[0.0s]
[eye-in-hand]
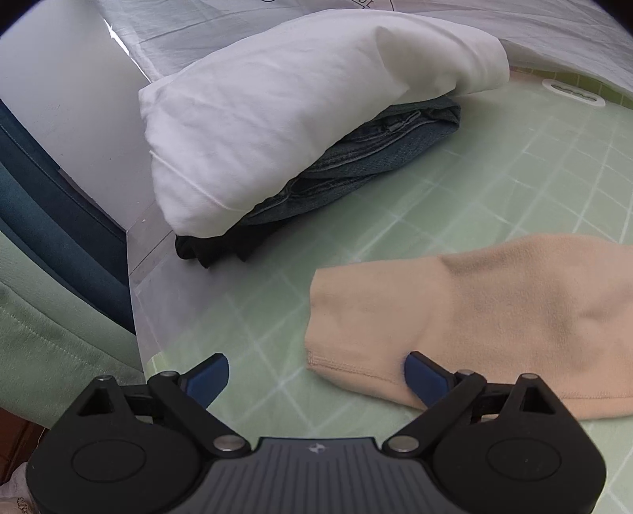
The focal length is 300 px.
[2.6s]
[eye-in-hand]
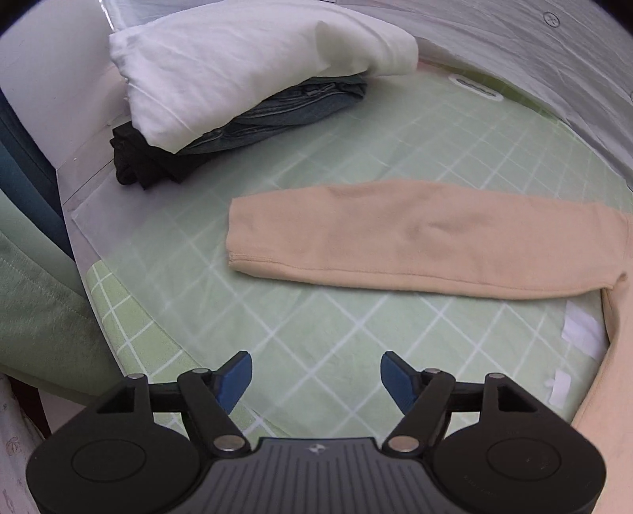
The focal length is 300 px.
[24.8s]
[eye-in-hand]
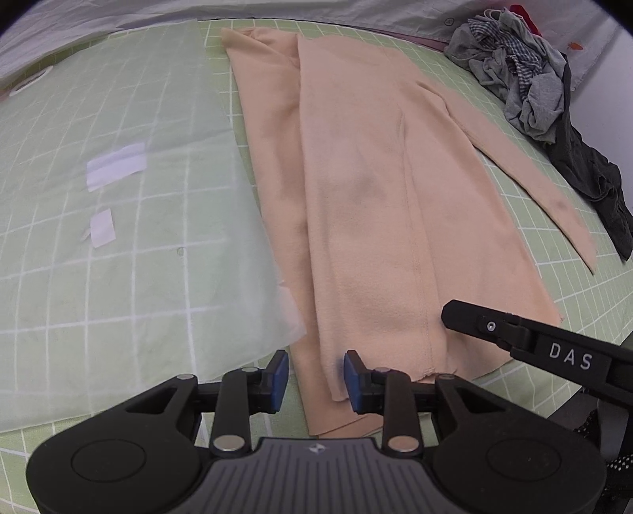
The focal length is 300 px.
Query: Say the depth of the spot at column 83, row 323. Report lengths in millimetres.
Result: 149
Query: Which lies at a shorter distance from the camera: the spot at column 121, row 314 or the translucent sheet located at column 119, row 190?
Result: spot at column 121, row 314
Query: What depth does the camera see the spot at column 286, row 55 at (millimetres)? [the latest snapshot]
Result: 272
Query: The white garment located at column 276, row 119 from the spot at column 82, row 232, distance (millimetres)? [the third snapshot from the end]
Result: 389
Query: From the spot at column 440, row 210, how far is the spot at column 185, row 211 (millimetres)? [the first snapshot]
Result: 175
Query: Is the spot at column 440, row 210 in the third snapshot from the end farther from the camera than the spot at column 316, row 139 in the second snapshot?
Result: nope
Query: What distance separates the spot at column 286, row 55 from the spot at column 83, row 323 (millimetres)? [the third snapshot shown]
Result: 348
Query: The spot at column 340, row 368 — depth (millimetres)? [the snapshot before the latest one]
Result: 192
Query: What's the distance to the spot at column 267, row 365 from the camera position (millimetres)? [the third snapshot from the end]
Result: 192
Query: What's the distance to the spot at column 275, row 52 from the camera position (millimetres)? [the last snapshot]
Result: 263
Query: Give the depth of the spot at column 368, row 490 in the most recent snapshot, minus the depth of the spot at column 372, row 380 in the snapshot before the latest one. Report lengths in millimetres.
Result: -142
